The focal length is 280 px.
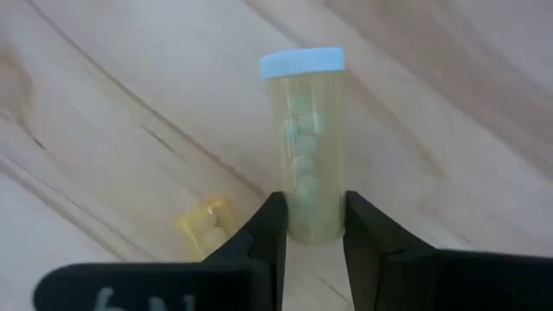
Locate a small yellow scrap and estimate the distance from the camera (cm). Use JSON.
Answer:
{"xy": [206, 222], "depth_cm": 12.7}

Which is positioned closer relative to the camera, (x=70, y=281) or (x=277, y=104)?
(x=70, y=281)

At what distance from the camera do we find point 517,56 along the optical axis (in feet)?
0.351

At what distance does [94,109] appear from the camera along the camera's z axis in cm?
12.4

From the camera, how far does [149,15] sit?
116 millimetres

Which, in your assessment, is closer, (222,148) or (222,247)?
(222,247)

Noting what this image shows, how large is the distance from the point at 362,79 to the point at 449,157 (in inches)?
1.92

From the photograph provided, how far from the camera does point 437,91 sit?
111 mm

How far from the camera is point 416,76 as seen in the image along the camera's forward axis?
111mm

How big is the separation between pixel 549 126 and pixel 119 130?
0.181m

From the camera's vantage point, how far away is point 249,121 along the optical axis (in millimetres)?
119

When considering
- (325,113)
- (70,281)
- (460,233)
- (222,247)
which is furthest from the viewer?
(460,233)

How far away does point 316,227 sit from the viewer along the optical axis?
10.1 cm

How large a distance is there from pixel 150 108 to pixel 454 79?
0.128m

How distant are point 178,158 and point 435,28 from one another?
0.392 ft

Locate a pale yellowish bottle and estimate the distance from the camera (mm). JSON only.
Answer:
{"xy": [304, 142], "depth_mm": 98}

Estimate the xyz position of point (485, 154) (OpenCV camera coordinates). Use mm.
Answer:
(85, -1, 113)

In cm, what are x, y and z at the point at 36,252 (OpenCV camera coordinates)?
(-12.1, 4.8, 13.8)

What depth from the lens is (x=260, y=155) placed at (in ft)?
0.397
